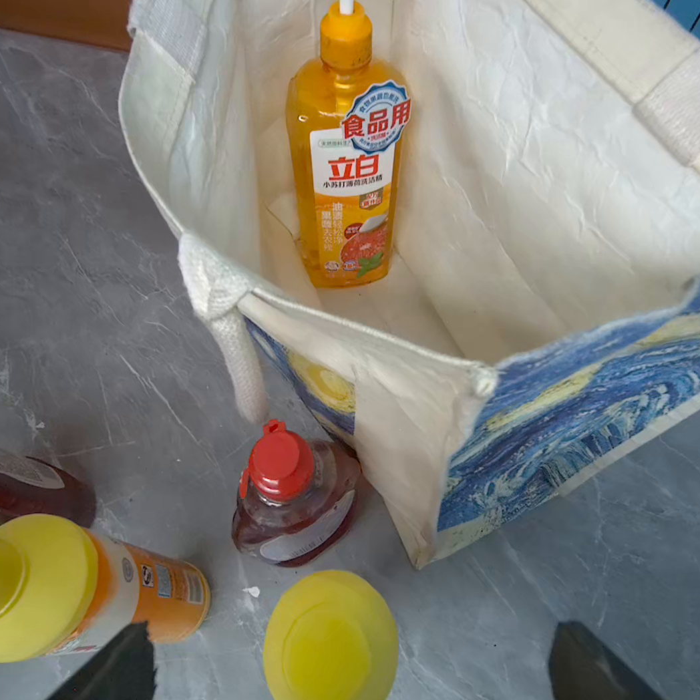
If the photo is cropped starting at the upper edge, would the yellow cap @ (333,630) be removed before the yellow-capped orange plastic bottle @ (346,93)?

No

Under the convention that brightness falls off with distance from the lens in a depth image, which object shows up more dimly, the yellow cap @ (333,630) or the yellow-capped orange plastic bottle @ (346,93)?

The yellow-capped orange plastic bottle

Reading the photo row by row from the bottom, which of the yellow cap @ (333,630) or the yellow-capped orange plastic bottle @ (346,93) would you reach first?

The yellow cap

